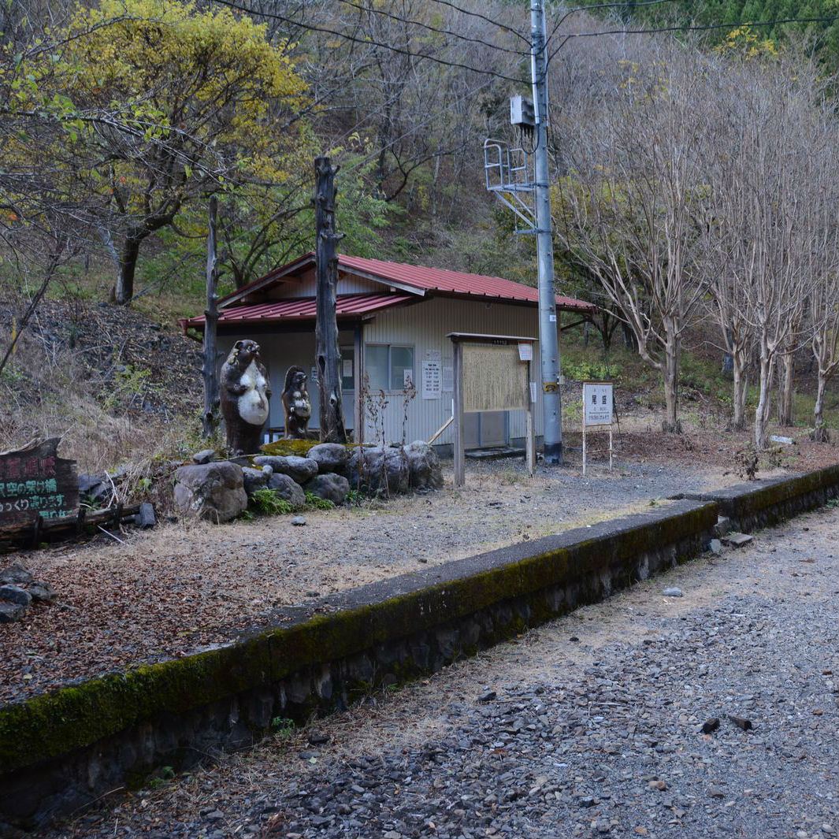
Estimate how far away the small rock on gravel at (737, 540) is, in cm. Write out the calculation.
Edge pixels: (721, 539), (753, 539)
True size ≈ 34.0 cm
Size in the image = 753 − 721 = 32 px
Focal length ≈ 860 px
Distance from the camera = focal length × true size ÷ size in the image = 860 × 34.0 ÷ 32 = 913.8 cm
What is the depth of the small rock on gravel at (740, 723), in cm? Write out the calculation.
Edge pixels: (729, 719), (752, 725)
True size ≈ 12.6 cm
Size in the image = √((752 − 729)² + (725 − 719)²) = 24 px
Distance from the camera = focal length × true size ÷ size in the image = 860 × 12.6 ÷ 24 = 451.5 cm
